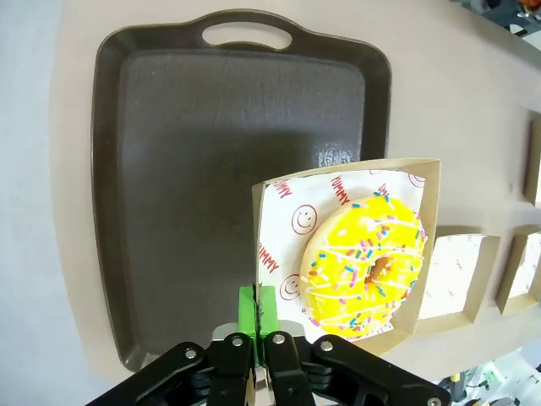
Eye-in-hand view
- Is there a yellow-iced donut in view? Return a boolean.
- True
